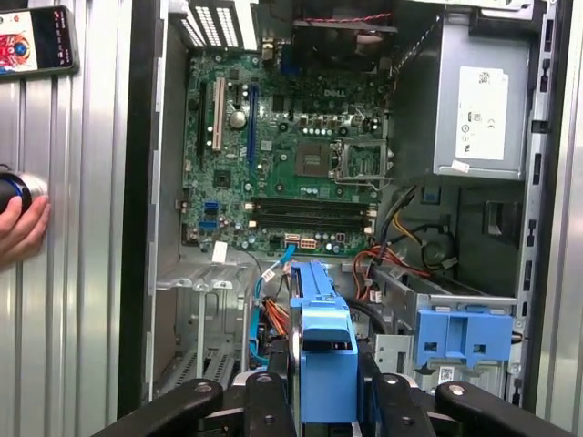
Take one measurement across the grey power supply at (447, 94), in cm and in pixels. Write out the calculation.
True size ≈ 13.7 cm
Opposite edges: (396, 94), (526, 96)
Size in the image = sqrt((526 - 396)^2 + (96 - 94)^2) = 130 px
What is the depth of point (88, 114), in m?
0.454
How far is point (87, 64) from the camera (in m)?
0.451
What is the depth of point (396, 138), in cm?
41.8
